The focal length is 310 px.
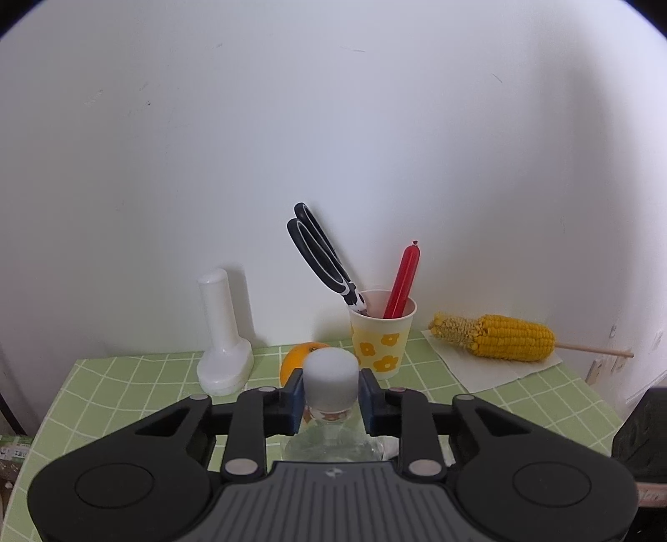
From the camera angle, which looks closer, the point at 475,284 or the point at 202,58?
the point at 202,58

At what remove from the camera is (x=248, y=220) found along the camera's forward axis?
0.328 m

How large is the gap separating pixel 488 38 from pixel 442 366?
1.363 ft

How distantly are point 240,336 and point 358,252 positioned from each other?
17.8cm

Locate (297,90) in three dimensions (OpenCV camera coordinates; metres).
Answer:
(-0.041, -0.202, 0.281)

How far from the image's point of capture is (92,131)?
258mm

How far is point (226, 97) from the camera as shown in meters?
0.274

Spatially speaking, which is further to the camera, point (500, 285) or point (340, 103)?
point (500, 285)

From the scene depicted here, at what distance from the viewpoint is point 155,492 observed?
0.138 ft

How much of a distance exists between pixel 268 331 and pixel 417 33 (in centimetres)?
40.7

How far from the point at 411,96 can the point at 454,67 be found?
0.239ft

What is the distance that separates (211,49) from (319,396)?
1.155ft

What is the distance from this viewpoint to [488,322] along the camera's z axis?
33.3 centimetres

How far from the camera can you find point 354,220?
0.344 meters

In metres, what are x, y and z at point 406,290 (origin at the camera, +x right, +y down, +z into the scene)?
(0.074, 0.008, 0.328)

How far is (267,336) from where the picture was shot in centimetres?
38.3

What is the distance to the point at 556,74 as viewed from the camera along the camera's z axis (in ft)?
0.932

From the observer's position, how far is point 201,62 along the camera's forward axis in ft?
0.831

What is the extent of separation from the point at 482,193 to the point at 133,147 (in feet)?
1.377

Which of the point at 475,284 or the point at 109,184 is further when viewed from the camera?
the point at 475,284

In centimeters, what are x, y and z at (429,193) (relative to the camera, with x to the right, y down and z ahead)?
(10.7, -10.3, 33.8)
